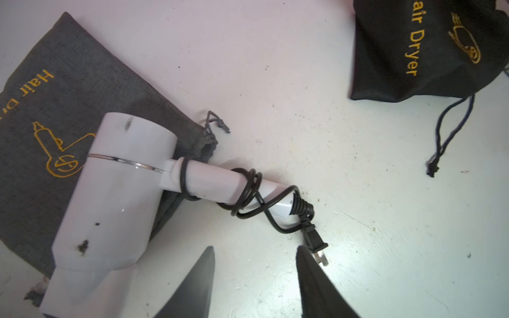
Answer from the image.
vertical offset, wrist-cam image, gripper line to the black pouch at <432, 48>
(in centimetres) Reply in plain English.
=> Around 10.0 cm up, I think.
In this image, how far are the gripper's fingertips from the grey pouch at <69, 83>? (in centimetres) Reply in plain English.
=> The fingertips are 27.5 cm from the grey pouch at <69, 83>.
How far is the black pouch at <432, 48> in front of your fingers, counting only the gripper's forward direction? (in centimetres) Reply in plain English.
=> About 18.2 cm.
Compared with the jaws, is the black pouch at <432, 48> on the left or the right? Reply in plain English.
=> Easy: right.
